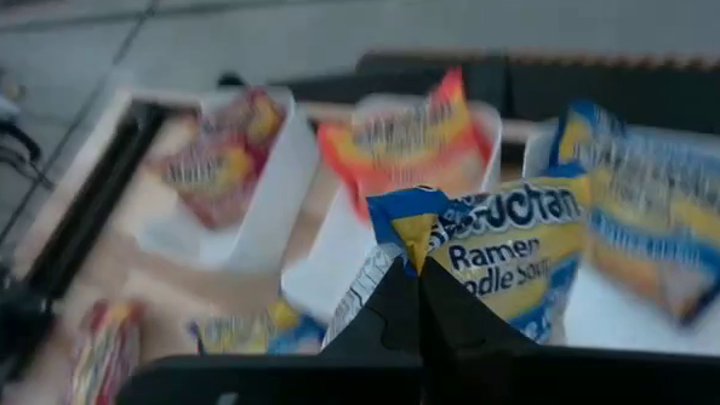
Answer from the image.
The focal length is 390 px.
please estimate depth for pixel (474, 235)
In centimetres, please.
12.0
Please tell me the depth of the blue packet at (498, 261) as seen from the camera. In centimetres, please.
12.3
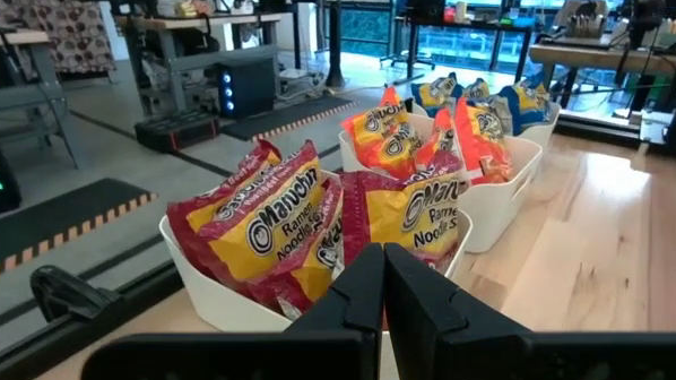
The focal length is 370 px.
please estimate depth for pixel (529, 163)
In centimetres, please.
35.8
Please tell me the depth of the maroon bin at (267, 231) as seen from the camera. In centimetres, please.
23.9
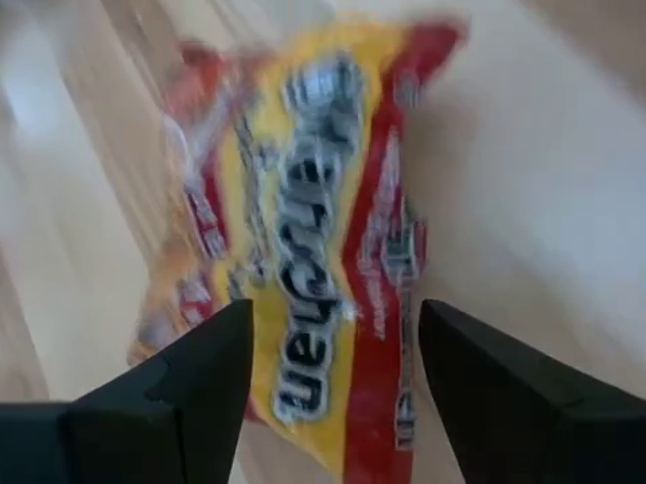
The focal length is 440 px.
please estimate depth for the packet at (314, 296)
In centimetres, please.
11.5
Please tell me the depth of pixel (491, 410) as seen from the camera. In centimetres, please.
7.7
